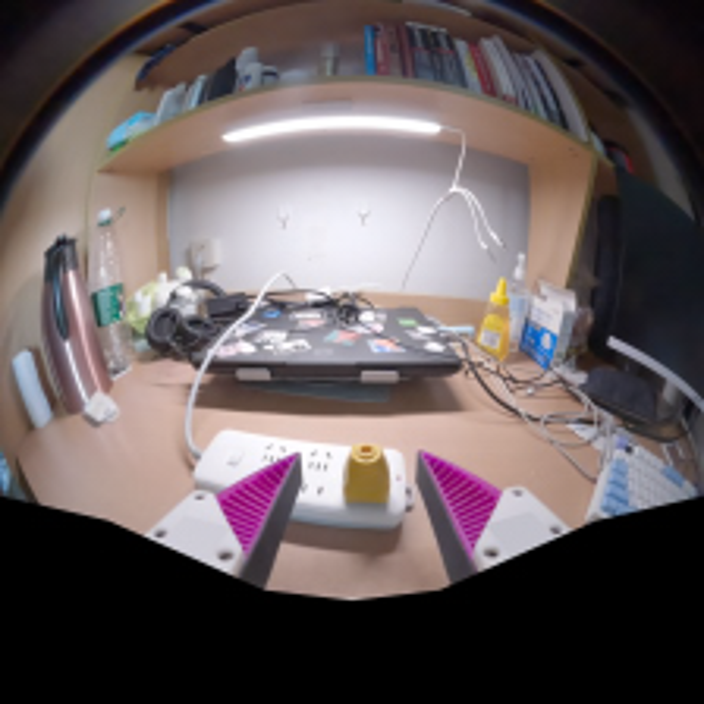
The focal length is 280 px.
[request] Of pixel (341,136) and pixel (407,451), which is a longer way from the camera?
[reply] pixel (341,136)
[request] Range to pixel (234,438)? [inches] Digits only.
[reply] 9.2
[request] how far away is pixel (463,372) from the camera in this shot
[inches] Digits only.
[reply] 16.7
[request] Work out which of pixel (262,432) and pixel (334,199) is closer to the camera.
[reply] pixel (262,432)
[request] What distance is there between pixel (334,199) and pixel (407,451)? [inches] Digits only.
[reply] 25.2
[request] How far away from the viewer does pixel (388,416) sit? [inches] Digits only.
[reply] 12.8
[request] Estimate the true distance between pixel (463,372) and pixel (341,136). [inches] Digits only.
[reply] 26.0
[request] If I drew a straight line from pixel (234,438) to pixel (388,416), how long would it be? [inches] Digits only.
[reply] 7.1
